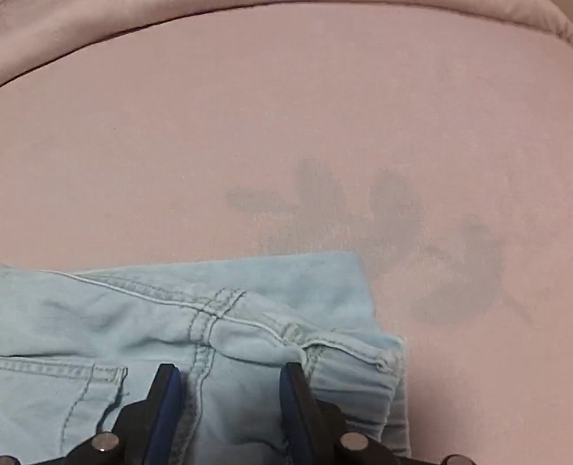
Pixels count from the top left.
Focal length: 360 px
What distance separates the surface at (167, 227) from the camera? A rough figure will do.
0.18 meters
How much larger is the depth of the surface at (394, 164) than that of the surface at (62, 389)? A rough figure will do.
0.10 meters
Depth difference? the surface at (109, 24) vs. the surface at (216, 79). A rough figure will do.
0.13 meters
